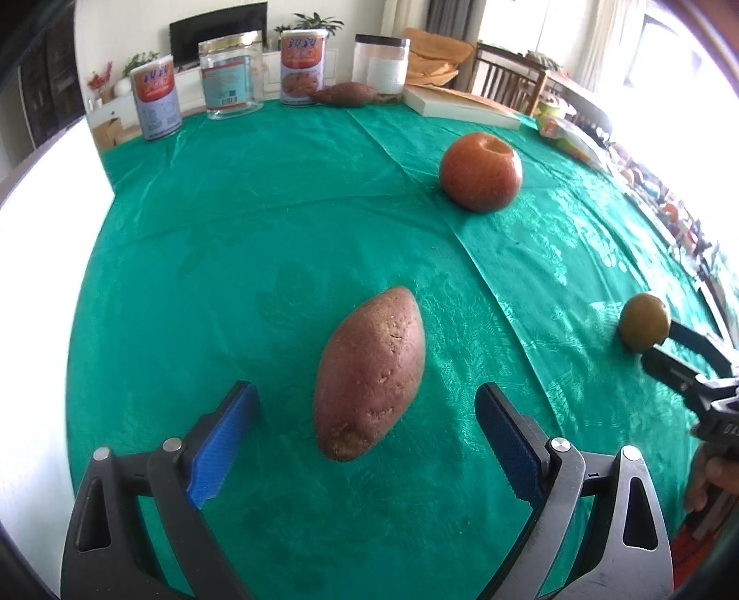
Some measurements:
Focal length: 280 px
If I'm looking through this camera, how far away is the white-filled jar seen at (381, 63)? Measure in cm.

about 29.8 cm

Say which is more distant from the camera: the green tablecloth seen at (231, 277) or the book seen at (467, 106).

the book

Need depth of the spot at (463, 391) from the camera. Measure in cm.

about 12.6 cm

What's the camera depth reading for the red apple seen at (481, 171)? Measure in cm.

about 17.5 cm

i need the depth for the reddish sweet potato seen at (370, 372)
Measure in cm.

about 9.1 cm

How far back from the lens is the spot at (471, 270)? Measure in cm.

about 17.1 cm

